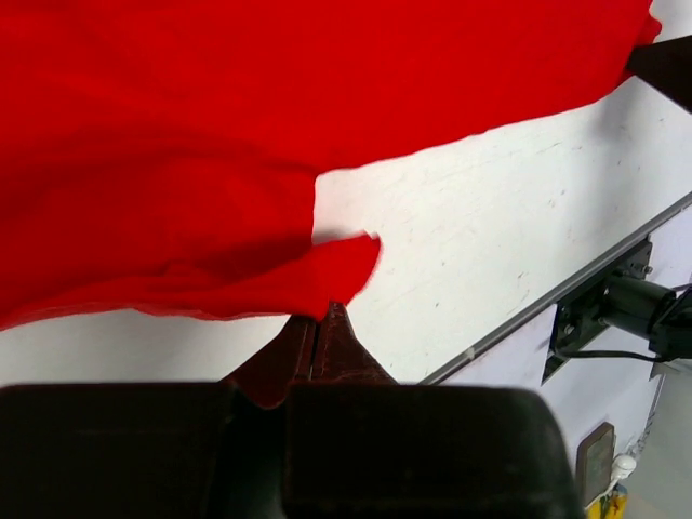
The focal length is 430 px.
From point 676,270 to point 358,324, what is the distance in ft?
2.056

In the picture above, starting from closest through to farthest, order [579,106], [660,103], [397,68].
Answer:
[397,68] → [579,106] → [660,103]

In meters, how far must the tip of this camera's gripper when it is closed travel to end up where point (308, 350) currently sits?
0.052

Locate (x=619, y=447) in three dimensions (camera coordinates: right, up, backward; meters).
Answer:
(0.547, -0.357, -0.816)

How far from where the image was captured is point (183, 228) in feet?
0.658

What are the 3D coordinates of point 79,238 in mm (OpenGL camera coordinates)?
(-109, 11, -178)

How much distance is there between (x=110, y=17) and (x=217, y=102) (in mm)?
50

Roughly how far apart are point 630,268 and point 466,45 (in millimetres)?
410

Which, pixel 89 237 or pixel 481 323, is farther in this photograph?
pixel 481 323

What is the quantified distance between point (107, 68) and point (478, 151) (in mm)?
242

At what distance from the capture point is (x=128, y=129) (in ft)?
0.574

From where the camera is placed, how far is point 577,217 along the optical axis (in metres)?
0.426

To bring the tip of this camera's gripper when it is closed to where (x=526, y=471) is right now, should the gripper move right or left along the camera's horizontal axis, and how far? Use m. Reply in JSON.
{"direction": "right", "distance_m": 0.019}

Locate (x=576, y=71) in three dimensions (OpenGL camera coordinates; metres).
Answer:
(0.189, 0.151, -0.331)

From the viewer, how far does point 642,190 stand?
0.495 m

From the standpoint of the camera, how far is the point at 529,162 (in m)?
0.349

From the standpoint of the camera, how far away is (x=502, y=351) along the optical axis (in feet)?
1.369

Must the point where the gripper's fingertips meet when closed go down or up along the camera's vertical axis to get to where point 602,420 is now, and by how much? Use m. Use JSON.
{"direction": "down", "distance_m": 0.245}

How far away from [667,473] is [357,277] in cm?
108.1

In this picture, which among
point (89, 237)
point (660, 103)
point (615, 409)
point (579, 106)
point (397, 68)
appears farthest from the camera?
point (615, 409)

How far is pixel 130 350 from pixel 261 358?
0.149m

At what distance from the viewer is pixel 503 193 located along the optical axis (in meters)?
0.343

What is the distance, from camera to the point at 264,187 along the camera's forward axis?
0.719ft

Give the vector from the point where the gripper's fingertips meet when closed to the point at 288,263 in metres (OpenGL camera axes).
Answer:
(-0.023, 0.017, -0.090)

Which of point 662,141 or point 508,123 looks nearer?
point 508,123

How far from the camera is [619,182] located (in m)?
0.452

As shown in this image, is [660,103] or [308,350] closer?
[308,350]
